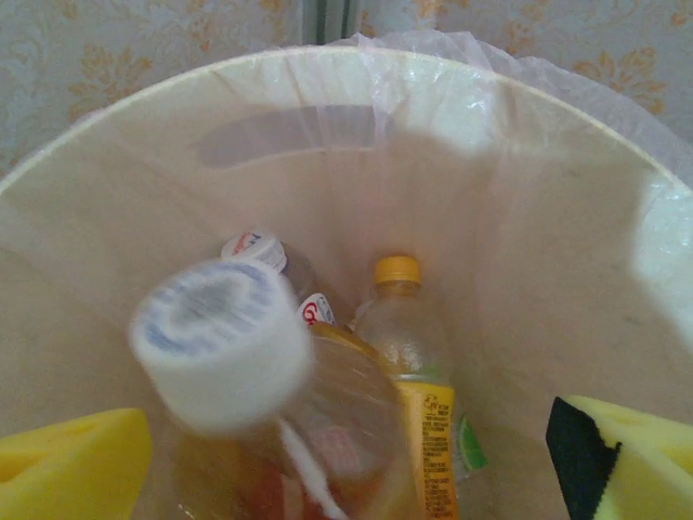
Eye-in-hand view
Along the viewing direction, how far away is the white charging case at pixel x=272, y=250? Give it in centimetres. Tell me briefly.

I can't see the white charging case here.

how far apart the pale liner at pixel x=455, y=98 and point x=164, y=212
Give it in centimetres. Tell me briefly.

Roughly 13.0 cm in a straight line.

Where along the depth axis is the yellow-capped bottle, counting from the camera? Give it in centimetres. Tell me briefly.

I'd estimate 24.4 cm.

